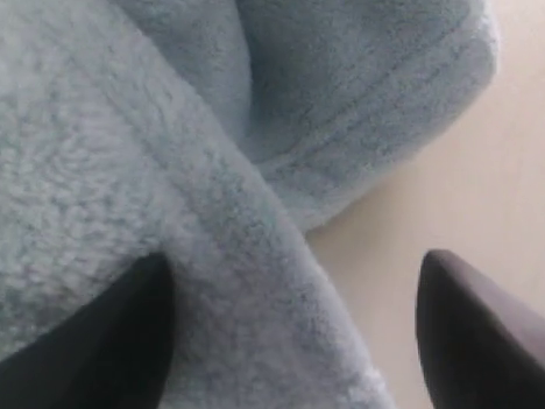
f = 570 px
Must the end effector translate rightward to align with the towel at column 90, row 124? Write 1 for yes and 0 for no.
0
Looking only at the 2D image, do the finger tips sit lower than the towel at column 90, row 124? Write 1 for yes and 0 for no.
1
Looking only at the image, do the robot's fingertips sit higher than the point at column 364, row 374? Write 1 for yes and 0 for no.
1
